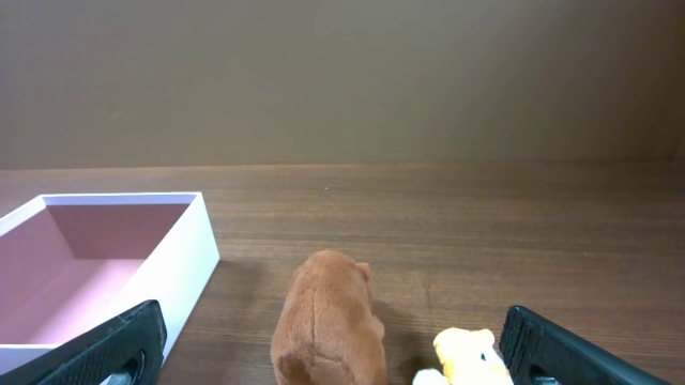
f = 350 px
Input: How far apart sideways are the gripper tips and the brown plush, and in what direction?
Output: left: 0.7 cm
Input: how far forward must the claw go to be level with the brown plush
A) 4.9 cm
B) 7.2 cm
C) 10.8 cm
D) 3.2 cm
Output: B
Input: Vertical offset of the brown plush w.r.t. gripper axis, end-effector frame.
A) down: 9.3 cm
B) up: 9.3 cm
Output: A
